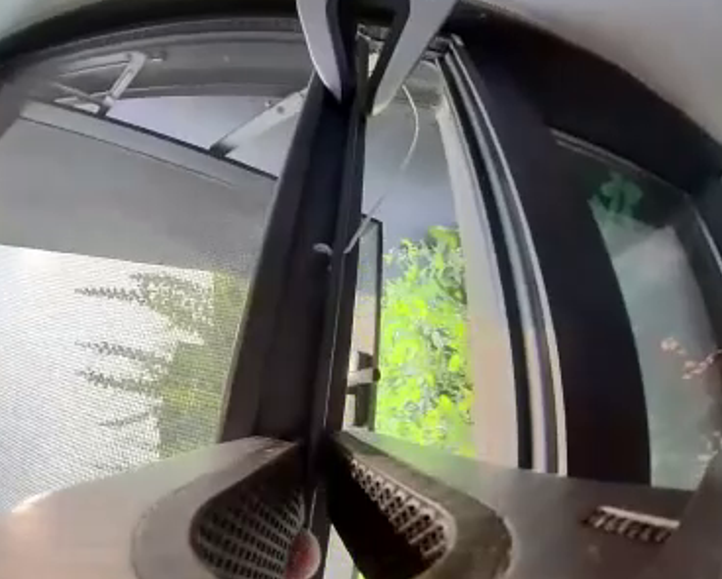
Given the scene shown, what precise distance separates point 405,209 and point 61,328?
0.649 metres

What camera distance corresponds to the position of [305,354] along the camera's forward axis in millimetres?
116

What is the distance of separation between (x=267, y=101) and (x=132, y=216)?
0.937 ft

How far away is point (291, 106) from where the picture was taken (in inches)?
15.25

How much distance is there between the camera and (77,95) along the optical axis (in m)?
0.311

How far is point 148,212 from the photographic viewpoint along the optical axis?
404 mm

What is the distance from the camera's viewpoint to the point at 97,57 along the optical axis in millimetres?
260

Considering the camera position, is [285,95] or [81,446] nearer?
[81,446]

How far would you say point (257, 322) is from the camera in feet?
0.369

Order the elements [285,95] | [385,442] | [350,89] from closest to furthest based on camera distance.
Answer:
1. [385,442]
2. [350,89]
3. [285,95]

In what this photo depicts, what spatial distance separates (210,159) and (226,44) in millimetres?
207

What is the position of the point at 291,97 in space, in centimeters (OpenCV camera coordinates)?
(-9.4, -27.9, 37.4)

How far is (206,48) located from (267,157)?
0.212 metres

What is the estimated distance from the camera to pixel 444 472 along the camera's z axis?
7.0 centimetres

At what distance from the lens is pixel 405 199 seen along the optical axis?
2.007 feet

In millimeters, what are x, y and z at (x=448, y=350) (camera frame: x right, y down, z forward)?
(164, 113, 547)

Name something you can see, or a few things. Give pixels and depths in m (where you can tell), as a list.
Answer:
- bar (316,275): 0.126 m
- grey mesh (34,354)
